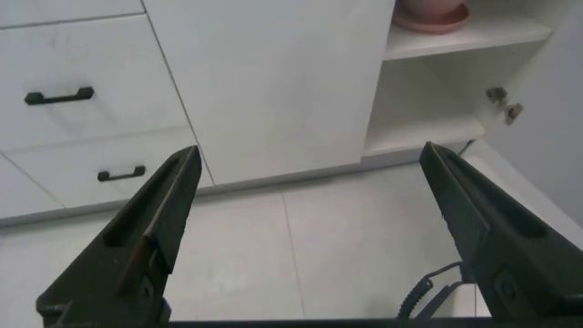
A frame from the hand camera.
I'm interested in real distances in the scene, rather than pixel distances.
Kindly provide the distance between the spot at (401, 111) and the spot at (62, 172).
They're about 893 millimetres apart.

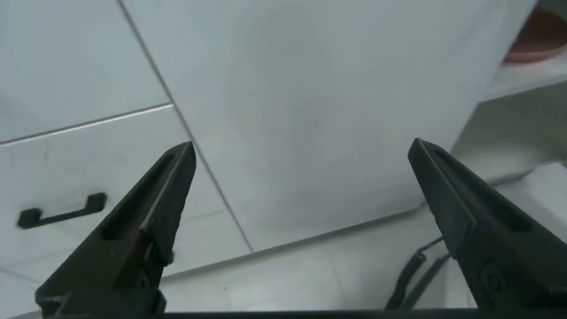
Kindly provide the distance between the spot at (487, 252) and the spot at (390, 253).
They're about 689 millimetres apart.

